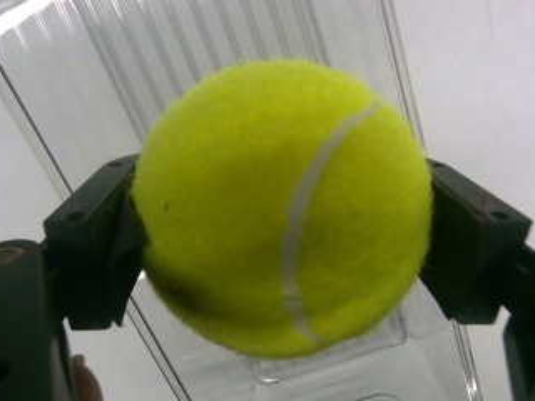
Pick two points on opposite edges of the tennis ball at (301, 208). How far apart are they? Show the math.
True size ~ 7.0 cm
Edge pixels: (136, 208), (430, 208)
Apparent size = 430 - 136 = 294 px
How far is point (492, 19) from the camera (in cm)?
15.5
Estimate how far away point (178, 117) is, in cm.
8.4
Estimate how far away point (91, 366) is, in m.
0.20
